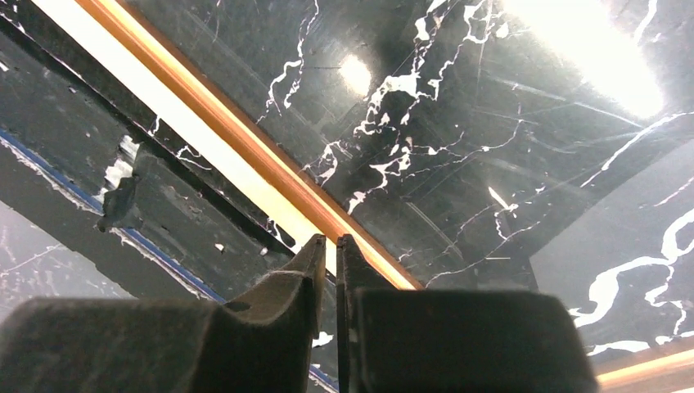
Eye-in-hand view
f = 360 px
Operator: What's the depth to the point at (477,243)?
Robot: around 0.170 m
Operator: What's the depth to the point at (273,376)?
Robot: around 0.059 m
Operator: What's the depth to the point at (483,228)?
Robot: around 0.166 m
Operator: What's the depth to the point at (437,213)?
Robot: around 0.167 m
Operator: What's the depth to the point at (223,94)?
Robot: around 0.161 m
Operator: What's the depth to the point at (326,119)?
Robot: around 0.157 m
